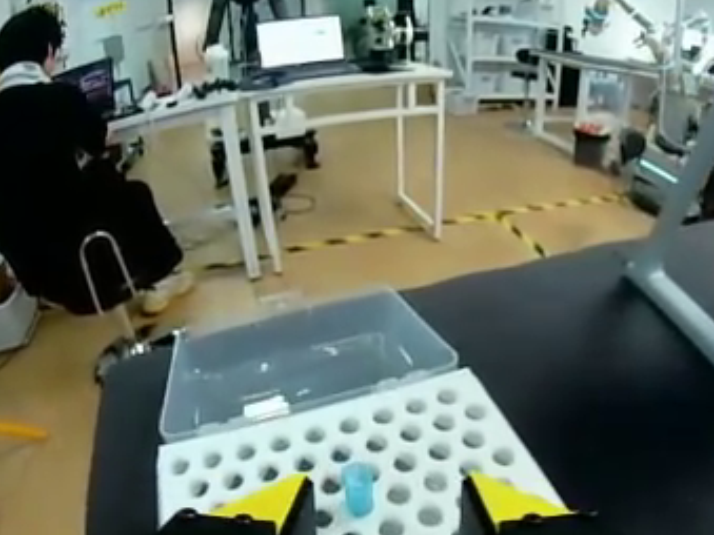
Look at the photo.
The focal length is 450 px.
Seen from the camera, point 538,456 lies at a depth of 205 mm.
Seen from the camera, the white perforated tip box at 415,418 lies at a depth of 156 mm.
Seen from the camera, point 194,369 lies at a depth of 235 mm.
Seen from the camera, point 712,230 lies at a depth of 415 mm.
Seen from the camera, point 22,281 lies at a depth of 1033 mm.
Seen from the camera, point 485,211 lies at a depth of 2201 mm.
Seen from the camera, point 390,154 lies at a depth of 3036 mm.
